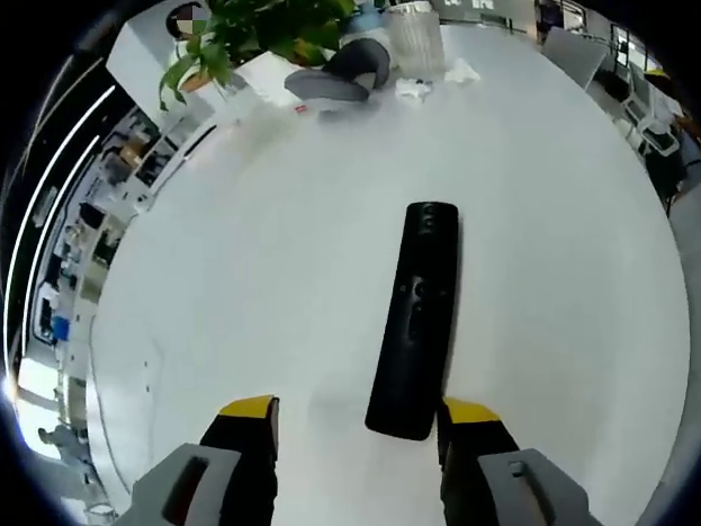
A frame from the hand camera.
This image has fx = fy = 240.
The camera's distance to the surface at <307, 353> comes out to 0.151 meters.
Ranking the surface at <230, 139> and the surface at <305, 318> by depth, the farther comes out as the surface at <230, 139>.
From the camera's viewpoint, the farther of the surface at <495, 288> and the surface at <468, 172> is the surface at <468, 172>.
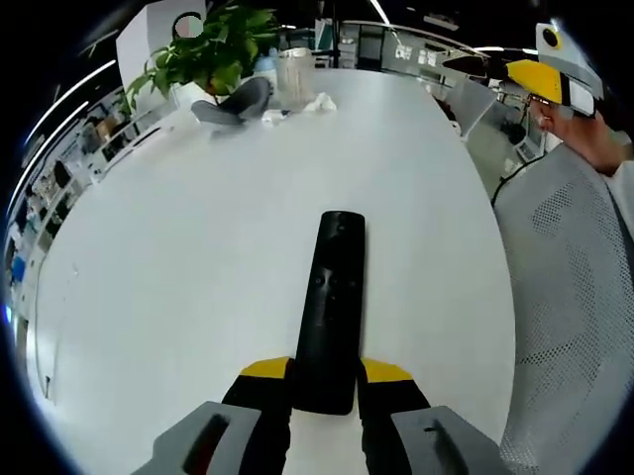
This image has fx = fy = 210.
The camera's distance to the surface at <330, 142> comes out to 0.269 meters.
Ranking the surface at <328, 134> and the surface at <167, 201> by depth, the farther comes out as the surface at <328, 134>.
From the camera's viewpoint, the farther of the surface at <372, 367> and the surface at <417, 284> is the surface at <417, 284>.
